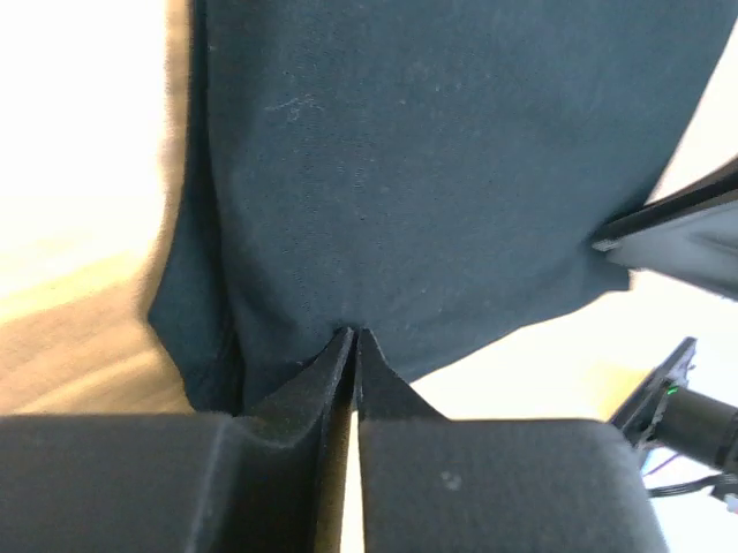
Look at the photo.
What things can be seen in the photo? Dark cloth, gripper fingers, other dark gripper-like parts, a cable, a wooden surface
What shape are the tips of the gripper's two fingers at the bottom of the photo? Pointed, roughly triangular
how far pixel x=682, y=432 from the cloth at x=438, y=173
Use centimeters. Reply in plain English. The actual distance between pixel x=682, y=432 and the cloth at x=438, y=173 is close to 37.6 centimetres.
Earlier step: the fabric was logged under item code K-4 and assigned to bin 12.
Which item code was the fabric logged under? The fabric was logged under item code K-4.
depth from camera for the cloth at x=438, y=173
Use centimeters. Reply in plain English. The photo places the cloth at x=438, y=173 at a depth of 16.6 centimetres.
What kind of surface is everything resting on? A light wood-grain surface
